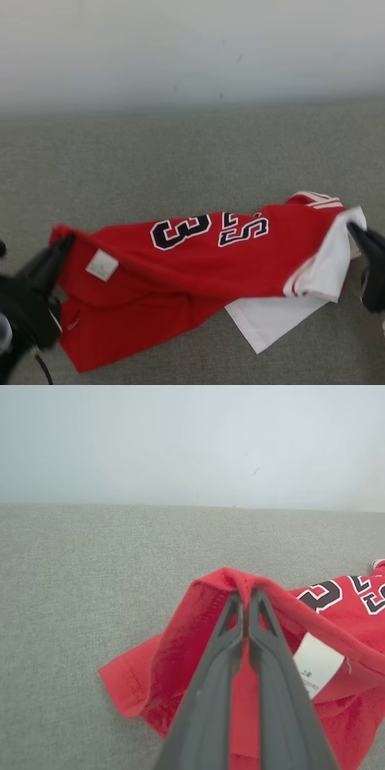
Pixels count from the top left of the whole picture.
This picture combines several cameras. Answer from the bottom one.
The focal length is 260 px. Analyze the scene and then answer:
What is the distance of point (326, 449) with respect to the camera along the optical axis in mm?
530

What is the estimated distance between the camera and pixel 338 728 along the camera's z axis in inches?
7.29

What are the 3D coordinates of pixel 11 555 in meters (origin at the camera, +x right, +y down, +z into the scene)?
(-0.160, -0.020, 0.261)

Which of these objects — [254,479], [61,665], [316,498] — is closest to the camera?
[61,665]

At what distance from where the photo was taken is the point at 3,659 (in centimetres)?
19.4

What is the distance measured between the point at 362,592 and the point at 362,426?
0.494m

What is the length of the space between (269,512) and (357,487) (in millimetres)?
415

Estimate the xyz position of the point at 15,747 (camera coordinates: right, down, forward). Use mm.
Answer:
(-99, 96, 163)

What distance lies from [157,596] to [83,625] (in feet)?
0.199

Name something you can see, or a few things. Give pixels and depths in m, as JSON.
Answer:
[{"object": "garment", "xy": [371, 636], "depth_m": 0.204}]

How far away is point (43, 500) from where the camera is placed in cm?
49.3

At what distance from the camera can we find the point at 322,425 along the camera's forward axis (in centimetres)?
48.9

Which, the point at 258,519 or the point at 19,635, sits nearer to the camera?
the point at 19,635

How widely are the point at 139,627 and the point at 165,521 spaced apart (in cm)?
16.0

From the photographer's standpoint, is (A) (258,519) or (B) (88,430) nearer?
(A) (258,519)

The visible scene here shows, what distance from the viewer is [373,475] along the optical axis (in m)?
0.613

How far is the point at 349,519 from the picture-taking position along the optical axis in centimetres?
44.5

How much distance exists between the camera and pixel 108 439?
441mm
